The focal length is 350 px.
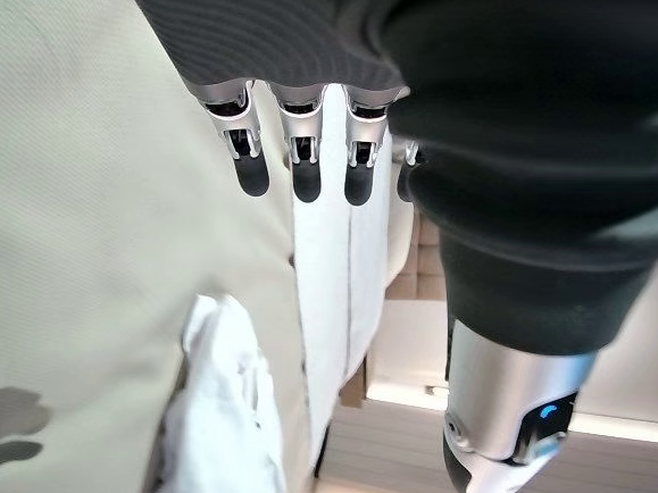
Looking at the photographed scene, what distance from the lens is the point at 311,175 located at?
0.17m

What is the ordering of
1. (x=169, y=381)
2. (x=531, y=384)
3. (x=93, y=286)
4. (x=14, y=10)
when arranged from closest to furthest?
(x=531, y=384)
(x=14, y=10)
(x=93, y=286)
(x=169, y=381)

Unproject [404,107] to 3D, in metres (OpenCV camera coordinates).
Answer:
(0.013, -0.023, 0.062)

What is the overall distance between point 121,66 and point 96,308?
181 mm

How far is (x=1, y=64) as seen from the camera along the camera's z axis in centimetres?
21.0

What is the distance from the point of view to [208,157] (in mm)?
363

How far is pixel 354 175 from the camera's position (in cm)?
17.3

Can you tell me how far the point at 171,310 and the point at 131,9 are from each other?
24.4 centimetres

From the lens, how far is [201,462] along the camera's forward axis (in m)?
0.32

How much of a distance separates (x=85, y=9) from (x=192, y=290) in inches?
9.17

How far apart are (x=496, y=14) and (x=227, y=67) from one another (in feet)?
0.20

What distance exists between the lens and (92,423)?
27.9 cm

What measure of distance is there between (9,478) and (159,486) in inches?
5.53

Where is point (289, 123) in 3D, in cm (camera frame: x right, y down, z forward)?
(-1.6, -5.0, 14.8)

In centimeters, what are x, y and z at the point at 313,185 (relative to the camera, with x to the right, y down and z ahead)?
(-0.8, -3.0, 17.7)

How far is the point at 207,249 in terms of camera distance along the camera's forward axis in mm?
374

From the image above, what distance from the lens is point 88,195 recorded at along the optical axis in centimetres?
25.6

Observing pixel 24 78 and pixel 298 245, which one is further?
pixel 298 245

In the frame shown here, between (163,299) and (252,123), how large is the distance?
243mm

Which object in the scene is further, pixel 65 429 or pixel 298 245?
pixel 298 245

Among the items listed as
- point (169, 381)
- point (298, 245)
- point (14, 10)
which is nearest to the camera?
point (14, 10)

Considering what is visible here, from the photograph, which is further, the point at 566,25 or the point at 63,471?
the point at 63,471

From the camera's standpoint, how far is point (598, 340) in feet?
0.20
